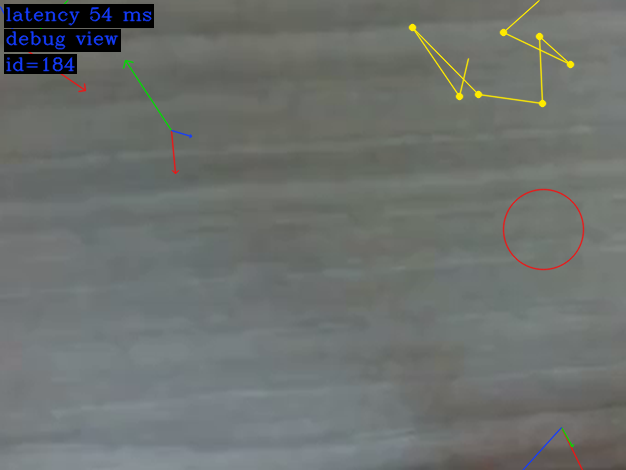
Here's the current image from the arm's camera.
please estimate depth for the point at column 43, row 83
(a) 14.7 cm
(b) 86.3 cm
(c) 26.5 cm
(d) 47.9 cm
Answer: a
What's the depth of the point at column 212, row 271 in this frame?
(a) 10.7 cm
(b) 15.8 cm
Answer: b
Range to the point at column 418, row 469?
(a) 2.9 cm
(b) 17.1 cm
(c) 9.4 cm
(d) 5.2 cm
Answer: b
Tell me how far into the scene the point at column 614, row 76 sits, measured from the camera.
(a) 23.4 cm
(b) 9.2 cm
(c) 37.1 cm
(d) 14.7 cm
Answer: d
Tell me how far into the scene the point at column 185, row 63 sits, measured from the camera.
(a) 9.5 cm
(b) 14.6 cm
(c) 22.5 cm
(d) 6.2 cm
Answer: b
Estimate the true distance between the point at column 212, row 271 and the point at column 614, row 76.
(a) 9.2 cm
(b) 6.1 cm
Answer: b
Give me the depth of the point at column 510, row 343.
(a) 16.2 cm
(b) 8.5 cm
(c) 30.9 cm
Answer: a
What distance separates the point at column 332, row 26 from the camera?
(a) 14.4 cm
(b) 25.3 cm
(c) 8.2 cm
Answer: a
